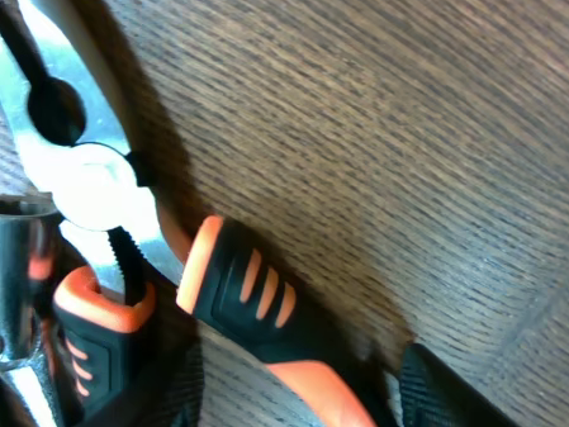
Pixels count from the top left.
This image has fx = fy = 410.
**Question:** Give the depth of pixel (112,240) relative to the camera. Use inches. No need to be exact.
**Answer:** 3 in

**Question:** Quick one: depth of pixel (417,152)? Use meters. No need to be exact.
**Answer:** 0.09 m

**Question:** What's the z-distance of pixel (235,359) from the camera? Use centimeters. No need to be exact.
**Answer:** 10 cm

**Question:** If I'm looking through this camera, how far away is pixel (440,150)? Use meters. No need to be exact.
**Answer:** 0.09 m

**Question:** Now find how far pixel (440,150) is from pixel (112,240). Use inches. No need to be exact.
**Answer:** 3 in

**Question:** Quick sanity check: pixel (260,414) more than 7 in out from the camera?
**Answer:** no

